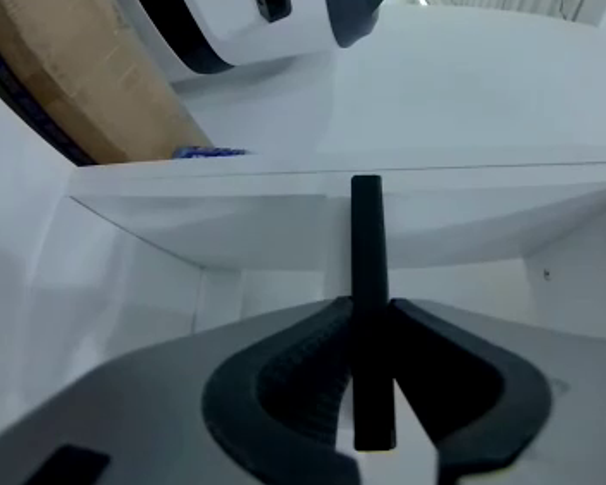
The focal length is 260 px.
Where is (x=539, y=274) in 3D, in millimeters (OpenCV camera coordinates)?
(288, 60, 250)

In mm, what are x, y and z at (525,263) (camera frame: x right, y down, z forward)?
(295, 48, 279)

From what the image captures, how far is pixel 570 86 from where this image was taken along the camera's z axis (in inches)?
17.37

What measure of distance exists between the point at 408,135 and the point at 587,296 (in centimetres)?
48.2

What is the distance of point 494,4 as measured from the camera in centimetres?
144.0

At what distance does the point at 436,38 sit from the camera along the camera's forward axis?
2.061 feet

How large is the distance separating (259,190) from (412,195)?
91 mm

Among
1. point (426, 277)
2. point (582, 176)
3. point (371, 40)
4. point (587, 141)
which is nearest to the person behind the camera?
point (582, 176)

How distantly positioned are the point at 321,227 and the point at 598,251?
0.258m

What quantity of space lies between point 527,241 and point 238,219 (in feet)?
0.915

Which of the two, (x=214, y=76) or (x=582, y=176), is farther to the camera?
(x=214, y=76)

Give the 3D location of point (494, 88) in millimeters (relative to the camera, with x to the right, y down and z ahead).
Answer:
(532, -417, 510)

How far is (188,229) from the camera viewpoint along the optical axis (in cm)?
23.7

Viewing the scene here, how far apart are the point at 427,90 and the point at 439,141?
0.629 ft

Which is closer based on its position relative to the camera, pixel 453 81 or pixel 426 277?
pixel 426 277

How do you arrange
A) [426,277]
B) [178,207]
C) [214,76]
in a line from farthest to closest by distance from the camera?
[214,76] → [426,277] → [178,207]

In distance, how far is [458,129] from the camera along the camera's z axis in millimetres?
500

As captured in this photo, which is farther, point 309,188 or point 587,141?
point 587,141

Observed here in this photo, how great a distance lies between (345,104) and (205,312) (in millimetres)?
557

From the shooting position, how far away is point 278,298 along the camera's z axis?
14.89 inches

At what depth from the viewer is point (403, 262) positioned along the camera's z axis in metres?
0.295

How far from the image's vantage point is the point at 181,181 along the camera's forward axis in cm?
17.4

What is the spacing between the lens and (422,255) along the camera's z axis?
0.865 ft
